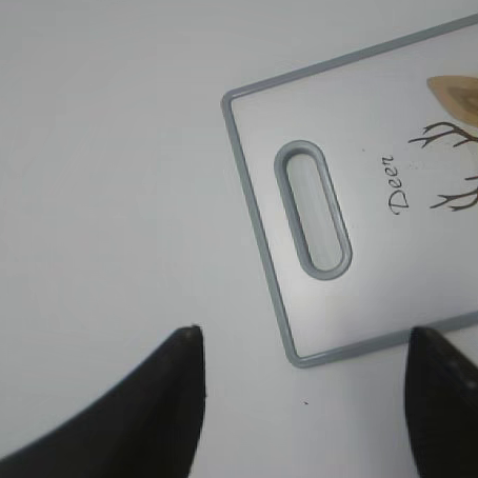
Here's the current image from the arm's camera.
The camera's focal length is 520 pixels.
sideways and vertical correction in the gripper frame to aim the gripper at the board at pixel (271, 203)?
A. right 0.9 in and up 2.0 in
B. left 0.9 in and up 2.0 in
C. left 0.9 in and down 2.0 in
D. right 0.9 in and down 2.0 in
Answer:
C
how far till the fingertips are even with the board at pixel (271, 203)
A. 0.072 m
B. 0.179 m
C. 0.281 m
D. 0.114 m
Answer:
C
